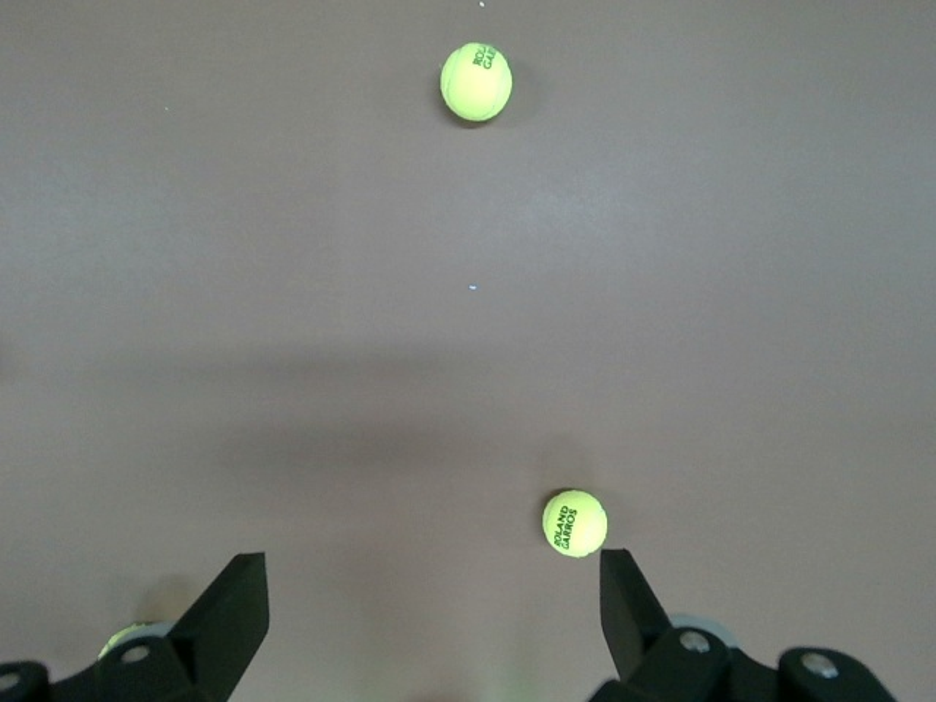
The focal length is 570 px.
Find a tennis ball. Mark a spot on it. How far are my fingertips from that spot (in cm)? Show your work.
Where the fingertips would meet: pixel (434, 559), depth ≈ 16.4 cm
Tennis ball: pixel (476, 81), depth ≈ 51.7 cm
Ahead = object depth − fingertip depth = 51.7 − 16.4 = 35.3 cm
Right of the fingertips ≈ 1.5 cm
Down from the fingertips ≈ -30.9 cm
Total distance = √(ahead² + right² + down²) = √(35.3² + 1.5² + (-30.9)²) = 46.9 cm
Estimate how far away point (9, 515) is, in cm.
64.8
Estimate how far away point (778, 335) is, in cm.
61.0
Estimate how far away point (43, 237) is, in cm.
60.0
